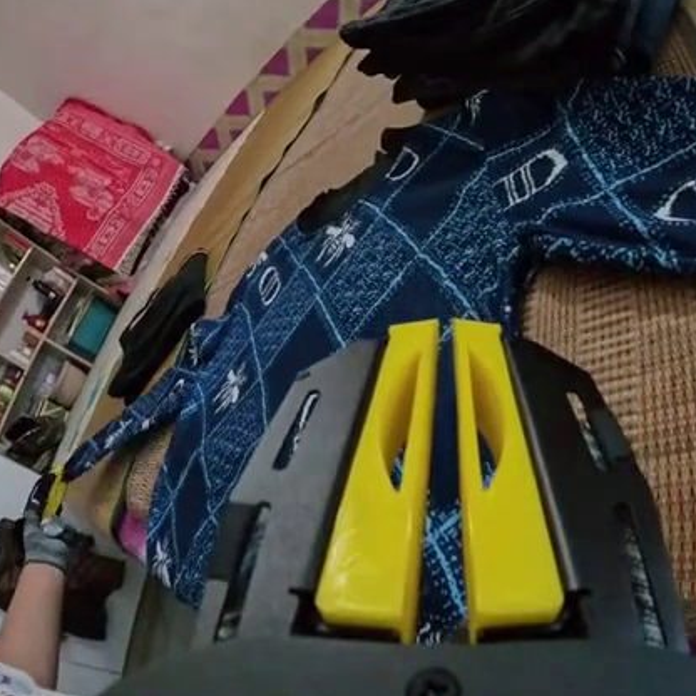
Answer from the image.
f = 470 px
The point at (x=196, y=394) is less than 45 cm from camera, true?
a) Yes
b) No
b) No
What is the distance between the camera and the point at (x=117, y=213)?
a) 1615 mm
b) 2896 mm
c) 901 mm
b) 2896 mm
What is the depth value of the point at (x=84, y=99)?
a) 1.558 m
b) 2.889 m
b) 2.889 m
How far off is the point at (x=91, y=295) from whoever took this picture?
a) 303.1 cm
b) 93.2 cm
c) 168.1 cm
a) 303.1 cm
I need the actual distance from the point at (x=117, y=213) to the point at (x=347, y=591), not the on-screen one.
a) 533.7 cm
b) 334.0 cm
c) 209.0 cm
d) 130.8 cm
b) 334.0 cm
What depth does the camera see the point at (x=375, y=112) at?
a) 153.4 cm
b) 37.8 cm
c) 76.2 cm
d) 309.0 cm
c) 76.2 cm
